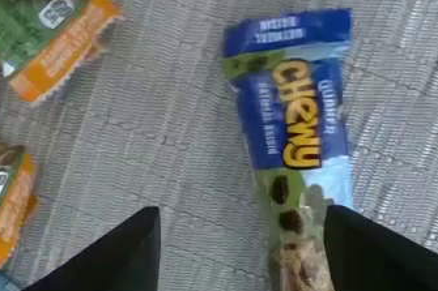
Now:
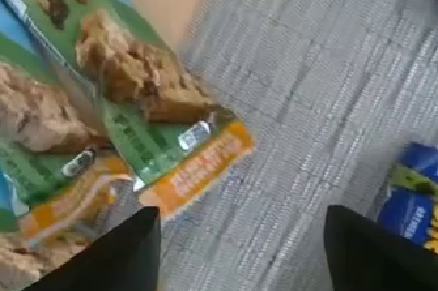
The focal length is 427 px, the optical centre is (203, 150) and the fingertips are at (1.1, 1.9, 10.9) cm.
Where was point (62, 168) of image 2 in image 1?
out of view
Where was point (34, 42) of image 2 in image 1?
out of view
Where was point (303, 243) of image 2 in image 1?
[193, 118]
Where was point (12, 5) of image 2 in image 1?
out of view
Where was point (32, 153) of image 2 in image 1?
out of view
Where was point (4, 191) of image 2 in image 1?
out of view
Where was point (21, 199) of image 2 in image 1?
out of view
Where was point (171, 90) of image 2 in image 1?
out of view
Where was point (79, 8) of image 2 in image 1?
out of view
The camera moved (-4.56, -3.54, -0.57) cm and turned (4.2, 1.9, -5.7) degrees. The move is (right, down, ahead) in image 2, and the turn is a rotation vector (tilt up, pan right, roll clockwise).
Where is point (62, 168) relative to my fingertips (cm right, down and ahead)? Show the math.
Match in image 1: out of view, so can't triangulate
Depth: about 14.5 cm
Right of the camera = (x - centre x) * depth / focal length = (62 - 203) * 14.5 / 427 = -4.8 cm
Down from the camera = (y - centre y) * depth / focal length = (168 - 150) * 14.5 / 427 = 0.6 cm
From the fingertips = (right, down, depth) - fingertips = (-4.8, 0.6, 14.5) - (1.1, 1.9, 10.9) = (-5.9, -1.3, 3.6) cm
Between the fingers? no
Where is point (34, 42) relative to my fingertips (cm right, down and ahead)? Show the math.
Match in image 1: out of view, so can't triangulate
Depth: about 14.5 cm
Right of the camera = (x - centre x) * depth / focal length = (34 - 203) * 14.5 / 427 = -5.7 cm
Down from the camera = (y - centre y) * depth / focal length = (42 - 150) * 14.5 / 427 = -3.7 cm
From the fingertips = (right, down, depth) - fingertips = (-5.7, -3.7, 14.5) - (1.1, 1.9, 10.9) = (-6.8, -5.6, 3.6) cm
Between the fingers? no
